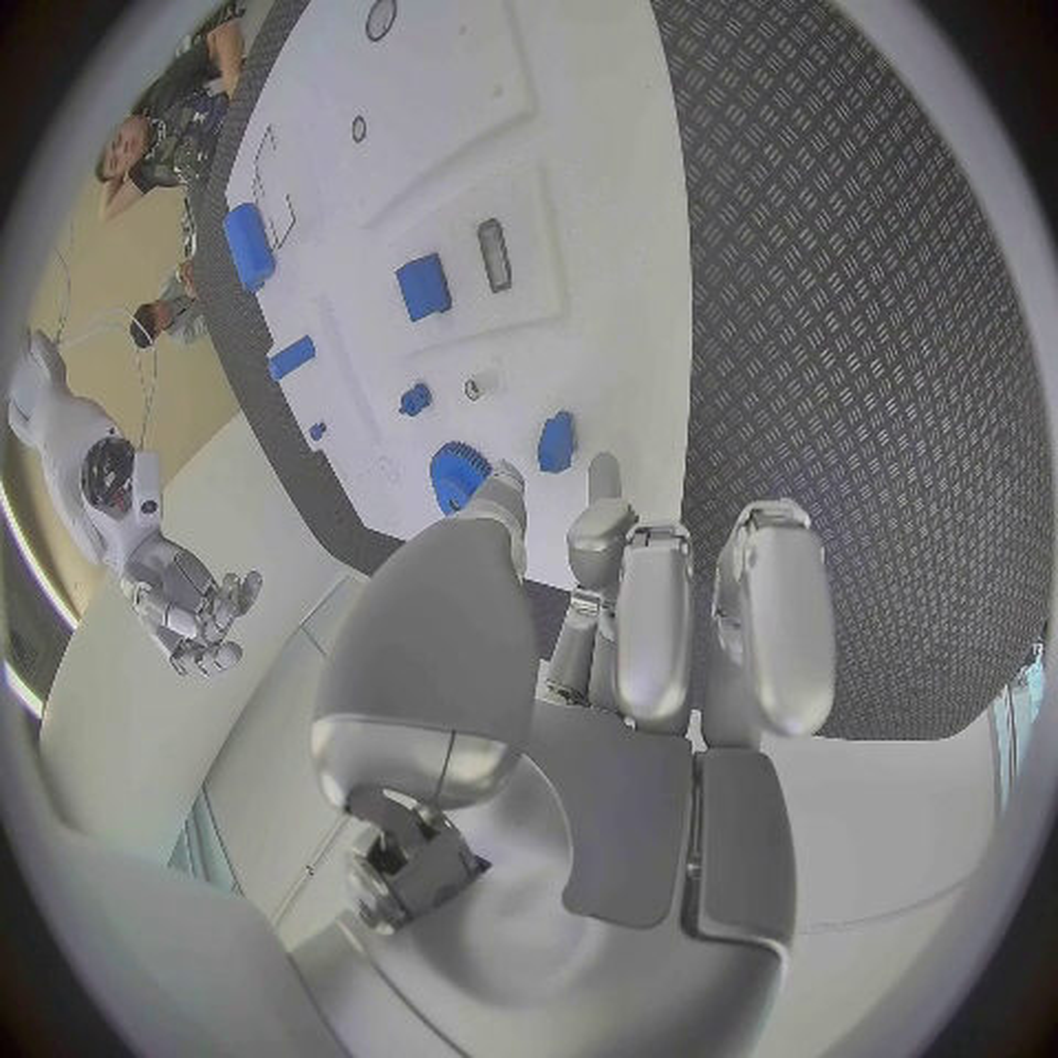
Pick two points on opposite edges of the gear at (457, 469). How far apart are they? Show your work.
Actual size ≈ 4.0 cm
Edge pixels: (437, 495), (474, 449)
Apparent size = √((474 - 437)² + (495 - 449)²) = 59 px
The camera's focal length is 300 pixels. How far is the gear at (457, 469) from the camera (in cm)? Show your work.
Depth = focal length × actual size / apparent size = 300 × 4.0 / 59 = 20.3 cm
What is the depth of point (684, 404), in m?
0.119
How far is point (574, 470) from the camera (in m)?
0.166
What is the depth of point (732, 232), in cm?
7.5
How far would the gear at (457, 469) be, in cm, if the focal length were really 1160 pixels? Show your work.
Depth = focal length × actual size / apparent size = 1160 × 4.0 / 59 = 78.6 cm
